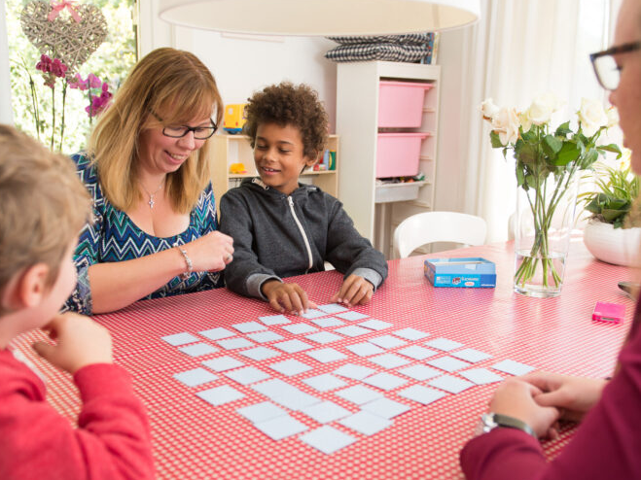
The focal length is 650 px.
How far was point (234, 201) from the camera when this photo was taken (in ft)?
7.31

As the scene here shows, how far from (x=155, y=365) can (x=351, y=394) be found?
0.39m

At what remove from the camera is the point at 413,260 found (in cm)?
223

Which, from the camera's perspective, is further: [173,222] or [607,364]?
[173,222]

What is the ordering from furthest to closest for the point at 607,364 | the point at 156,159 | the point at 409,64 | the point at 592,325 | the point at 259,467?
the point at 409,64 > the point at 156,159 > the point at 592,325 > the point at 607,364 > the point at 259,467

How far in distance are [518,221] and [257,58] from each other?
262 centimetres

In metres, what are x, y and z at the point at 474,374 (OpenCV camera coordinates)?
(0.29, 0.25, 1.23)

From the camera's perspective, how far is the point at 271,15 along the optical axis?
146 cm

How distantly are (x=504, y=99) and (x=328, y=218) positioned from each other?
7.15 ft

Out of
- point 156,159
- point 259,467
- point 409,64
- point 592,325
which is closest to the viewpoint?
point 259,467

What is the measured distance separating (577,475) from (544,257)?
1.32m

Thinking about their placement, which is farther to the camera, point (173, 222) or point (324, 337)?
point (173, 222)

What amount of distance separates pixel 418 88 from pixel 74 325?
3.76m

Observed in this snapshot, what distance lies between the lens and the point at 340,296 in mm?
1714

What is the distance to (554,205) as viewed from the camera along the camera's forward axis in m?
1.79

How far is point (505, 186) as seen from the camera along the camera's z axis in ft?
13.6

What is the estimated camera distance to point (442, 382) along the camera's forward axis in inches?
46.7

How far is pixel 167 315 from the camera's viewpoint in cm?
157

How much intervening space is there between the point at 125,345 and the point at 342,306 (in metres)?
0.58

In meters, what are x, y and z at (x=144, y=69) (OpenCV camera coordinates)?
(-0.50, -0.48, 1.83)

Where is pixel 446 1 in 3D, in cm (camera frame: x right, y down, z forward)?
(21, -39, 109)

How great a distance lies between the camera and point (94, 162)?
1789mm

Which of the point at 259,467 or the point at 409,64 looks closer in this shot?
the point at 259,467
